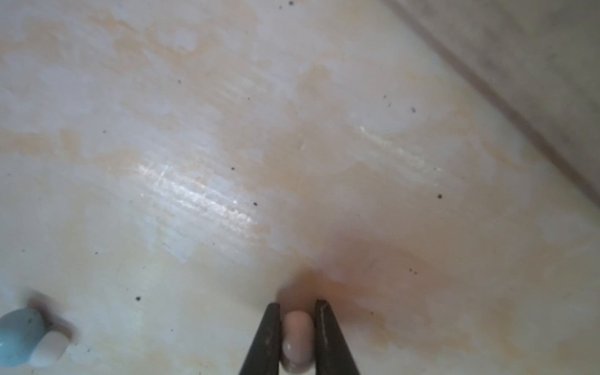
Estimate, in the real 3D scene, the distance from the pink bud @ <298, 336> to the surface at <294, 204>.
Answer:
Around 4.2 centimeters
Estimate the real-world distance between the surface at <464, 76> and the surface at <457, 16>.
Answer:
Around 1.5 centimeters
How far back from the lens is the pink bud @ <298, 336>?
Answer:
Around 8.6 centimeters
What depth would a depth sensor at the camera report for the surface at <457, 16>?
Answer:
Around 6.7 centimeters
What's the depth to the surface at <422, 108>?
Answer:
Around 7.5 centimeters
How far is the surface at <531, 354> from me, looking through this camera?
Answer:
Around 10.0 centimeters
distance from the surface at <531, 354> to the surface at <542, 242>?
Answer:
Around 4.6 centimeters
Need depth of the surface at <464, 76> from the camera.
Answer:
Around 7.1 centimeters
